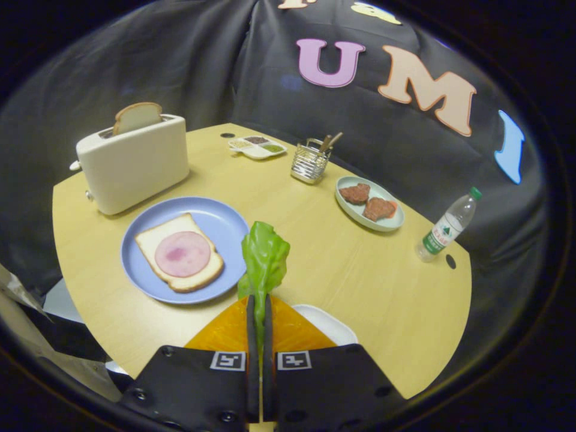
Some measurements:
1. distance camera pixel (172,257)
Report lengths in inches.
9.2
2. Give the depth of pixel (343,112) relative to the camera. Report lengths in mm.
637
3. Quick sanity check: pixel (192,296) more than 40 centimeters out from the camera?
No.
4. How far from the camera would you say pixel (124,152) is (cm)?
22.2
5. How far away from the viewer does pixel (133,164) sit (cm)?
25.2
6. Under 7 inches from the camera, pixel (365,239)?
No.
